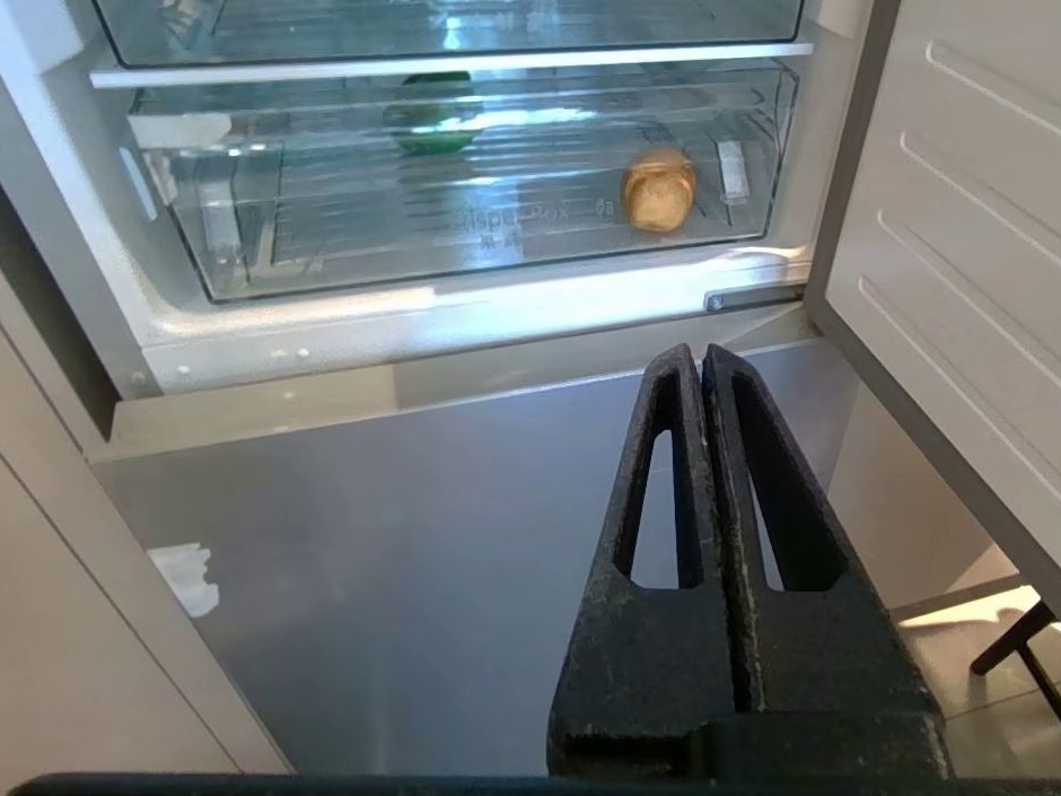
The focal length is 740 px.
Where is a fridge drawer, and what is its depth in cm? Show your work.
Position in the image: (181, 24)
Endpoints: (105, 25), (797, 25)
Size in the image = 797 - 105 = 692 px
Actual size ~ 44.4 cm
Depth = focal length * actual size / size in the image = 740 * 44.4 / 692 = 47.5 cm
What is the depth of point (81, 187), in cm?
45.4
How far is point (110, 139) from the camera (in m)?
0.451
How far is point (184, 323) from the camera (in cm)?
53.4
